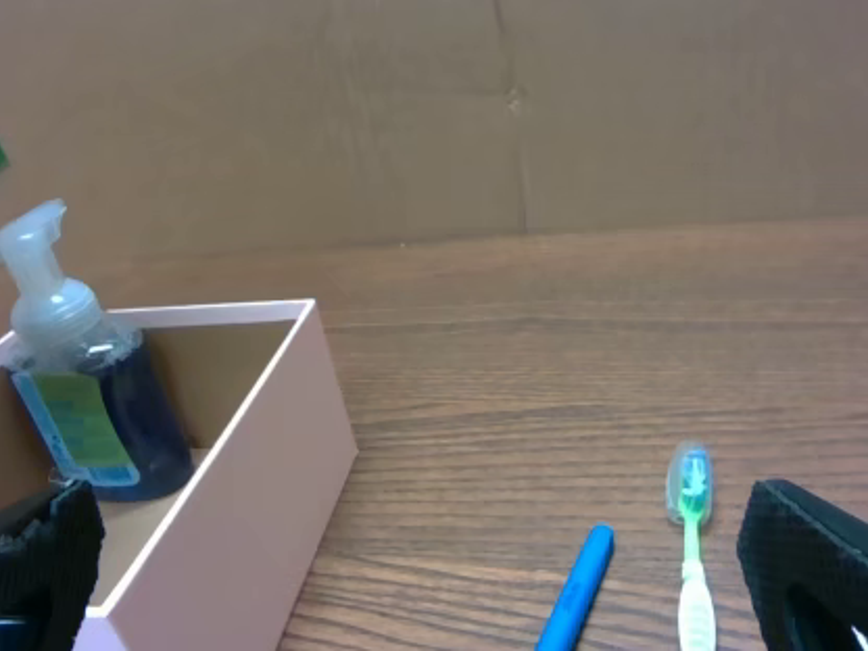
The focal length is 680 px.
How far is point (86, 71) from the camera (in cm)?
66.7
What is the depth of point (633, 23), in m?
0.53
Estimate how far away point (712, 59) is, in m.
0.53
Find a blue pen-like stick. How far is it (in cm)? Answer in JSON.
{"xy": [572, 608], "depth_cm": 26.9}
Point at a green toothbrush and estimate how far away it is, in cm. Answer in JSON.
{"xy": [689, 470], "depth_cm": 31.2}
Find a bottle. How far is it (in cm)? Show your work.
Location: (80, 368)
Edges: (9, 224), (148, 497)
Span in pixels = sqrt((148 - 9)**2 + (497 - 224)**2) = 306 px
Real span ~ 16.9 cm
Depth = focal length * real span / span in pixels = 680 * 16.9 / 306 = 37.6 cm
